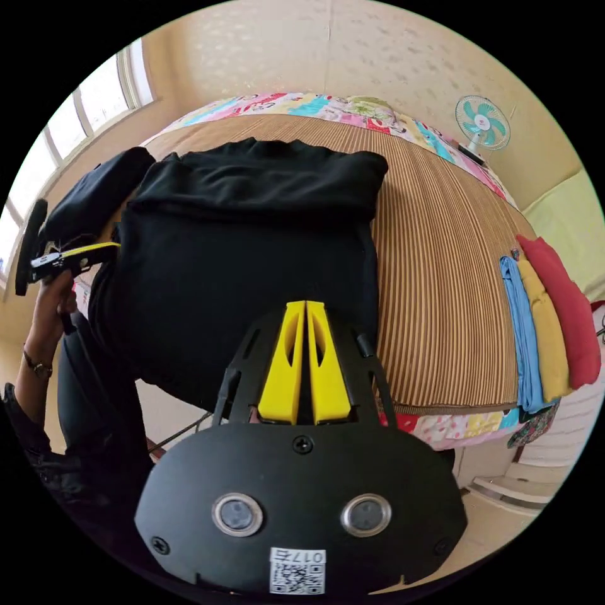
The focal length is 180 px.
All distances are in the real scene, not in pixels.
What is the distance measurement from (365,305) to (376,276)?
1.63 inches

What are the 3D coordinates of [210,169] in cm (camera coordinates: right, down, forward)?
(-17.8, -26.9, 25.1)

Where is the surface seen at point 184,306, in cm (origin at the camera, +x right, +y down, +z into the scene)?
(-13.5, -0.2, 17.5)

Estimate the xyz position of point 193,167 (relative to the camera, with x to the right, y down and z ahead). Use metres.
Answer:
(-0.228, -0.295, 0.256)

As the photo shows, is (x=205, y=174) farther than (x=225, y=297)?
Yes

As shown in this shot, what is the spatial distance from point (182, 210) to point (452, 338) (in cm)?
43.5

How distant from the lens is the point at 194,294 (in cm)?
18.0

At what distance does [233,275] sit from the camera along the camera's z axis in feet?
0.616

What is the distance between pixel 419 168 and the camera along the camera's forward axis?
1.100 feet

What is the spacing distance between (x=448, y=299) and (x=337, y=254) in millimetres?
175

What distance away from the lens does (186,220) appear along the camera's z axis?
215 mm

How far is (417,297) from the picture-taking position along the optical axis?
196mm

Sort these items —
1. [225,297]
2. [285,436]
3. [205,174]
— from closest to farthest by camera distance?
1. [285,436]
2. [225,297]
3. [205,174]

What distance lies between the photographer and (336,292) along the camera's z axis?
0.609 ft

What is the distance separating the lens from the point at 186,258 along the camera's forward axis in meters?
0.193

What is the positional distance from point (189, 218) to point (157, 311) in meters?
0.146

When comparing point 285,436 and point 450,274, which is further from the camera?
point 450,274

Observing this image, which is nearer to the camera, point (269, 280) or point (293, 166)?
point (269, 280)

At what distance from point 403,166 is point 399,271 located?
37.1cm

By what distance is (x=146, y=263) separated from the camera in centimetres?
18.7

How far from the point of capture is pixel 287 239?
0.206 metres

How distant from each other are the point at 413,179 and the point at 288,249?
38.0cm

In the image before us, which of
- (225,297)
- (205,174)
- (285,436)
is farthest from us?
(205,174)
